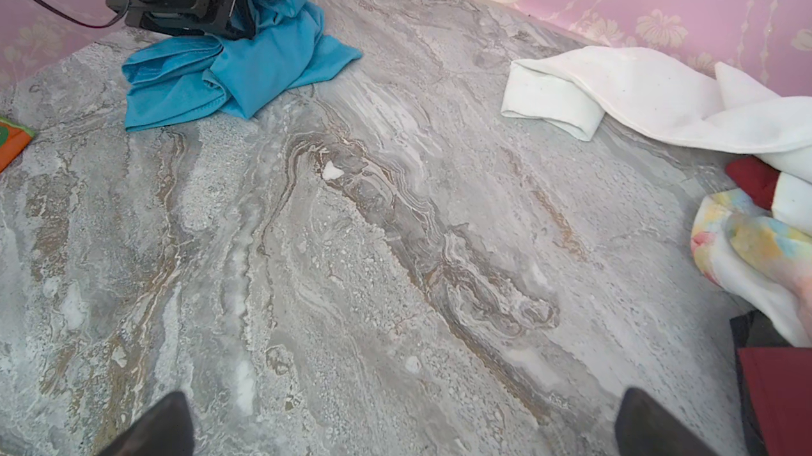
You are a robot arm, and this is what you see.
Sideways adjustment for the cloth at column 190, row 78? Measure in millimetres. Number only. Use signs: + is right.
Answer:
-212
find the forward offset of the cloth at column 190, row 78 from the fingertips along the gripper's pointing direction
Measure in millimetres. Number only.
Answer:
376
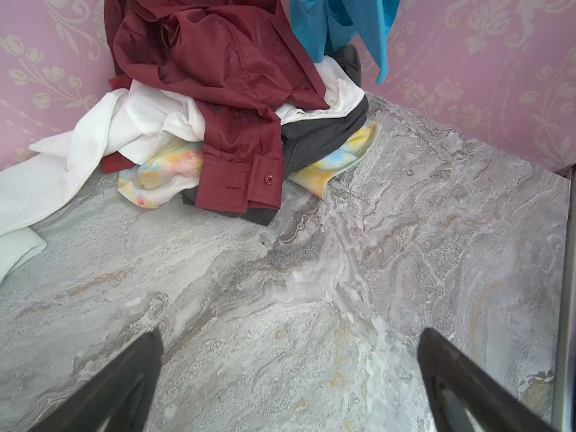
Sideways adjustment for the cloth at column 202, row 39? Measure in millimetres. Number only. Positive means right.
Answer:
-105
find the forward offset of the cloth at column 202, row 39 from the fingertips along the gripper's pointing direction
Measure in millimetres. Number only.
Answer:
319
